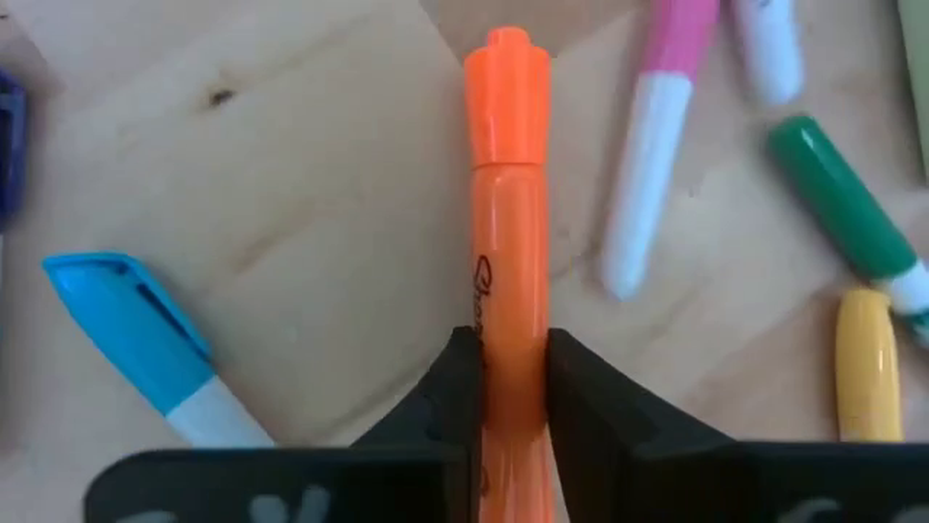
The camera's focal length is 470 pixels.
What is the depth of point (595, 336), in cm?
11.5
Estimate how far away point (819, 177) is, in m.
0.112
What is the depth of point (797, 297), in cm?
12.1
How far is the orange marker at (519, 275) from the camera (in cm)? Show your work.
Physical span ≈ 1.5 cm
Edges: (473, 275), (546, 275)
Apparent span = 546 - 473 = 73 px
Depth = focal length · physical span / apparent span = 470 · 1.5 / 73 = 9.7 cm
